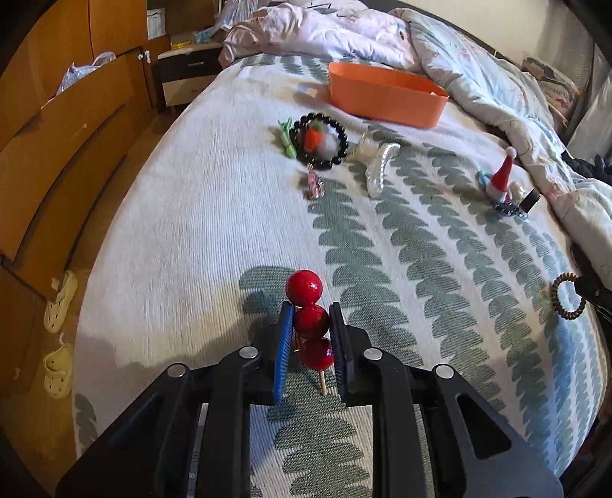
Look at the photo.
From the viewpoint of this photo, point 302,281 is 11.2 centimetres away.
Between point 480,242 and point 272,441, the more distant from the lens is point 480,242.
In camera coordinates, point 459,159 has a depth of 26.0 centimetres.
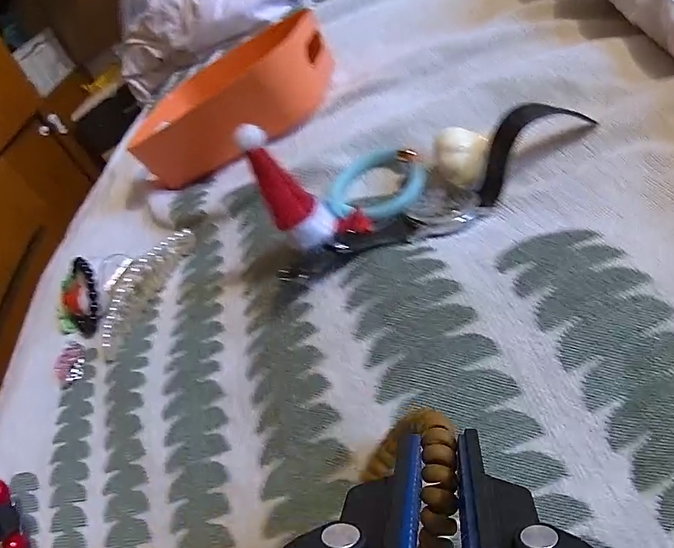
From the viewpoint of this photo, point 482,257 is 19.2 centimetres away.
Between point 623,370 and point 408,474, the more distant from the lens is point 623,370.
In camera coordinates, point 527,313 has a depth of 16.3 centimetres.
